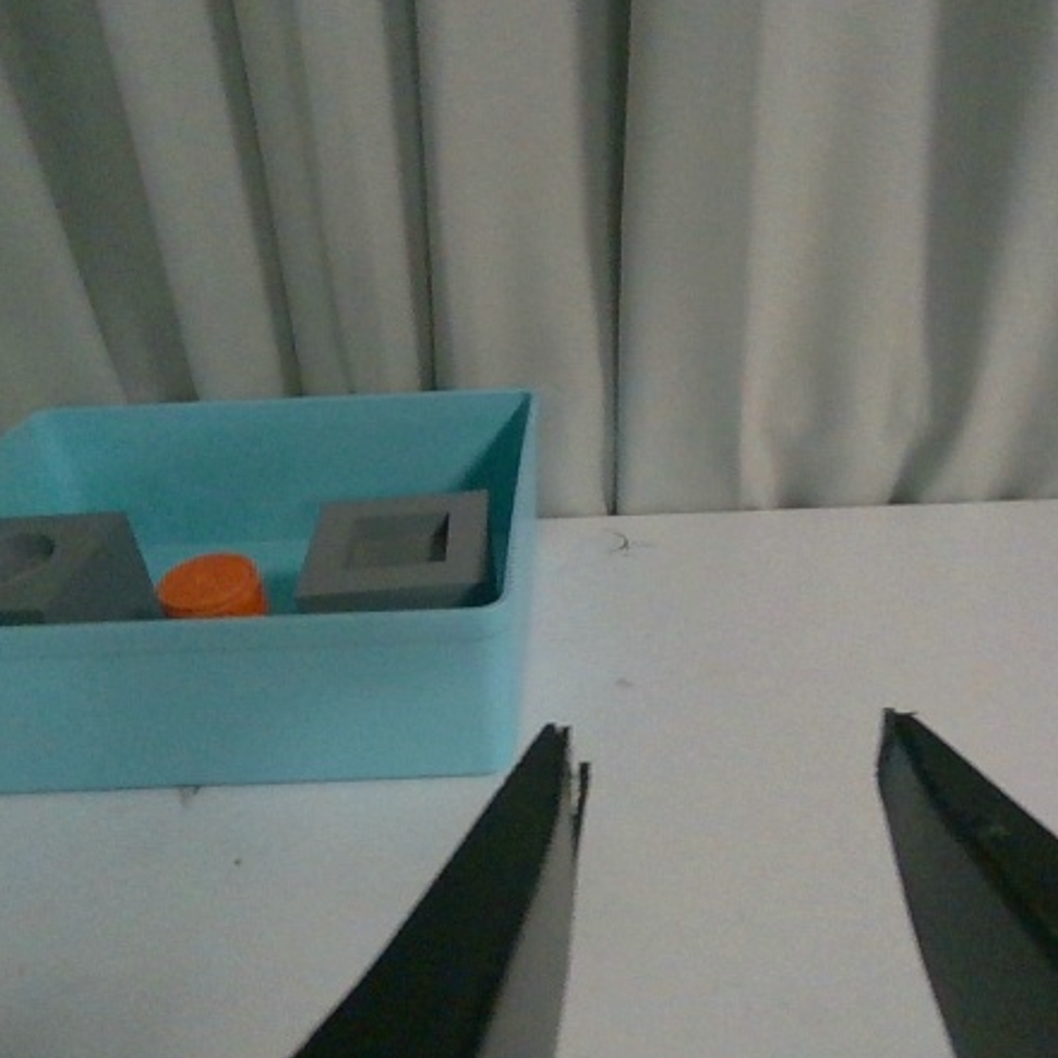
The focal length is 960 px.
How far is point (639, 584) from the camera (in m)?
0.590
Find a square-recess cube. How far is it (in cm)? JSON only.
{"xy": [401, 552], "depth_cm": 48.2}
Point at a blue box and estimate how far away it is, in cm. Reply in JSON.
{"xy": [284, 696], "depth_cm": 42.1}
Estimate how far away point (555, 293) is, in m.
0.574
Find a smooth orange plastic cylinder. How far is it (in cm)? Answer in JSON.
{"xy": [214, 586], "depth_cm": 45.7}
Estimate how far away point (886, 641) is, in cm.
53.7
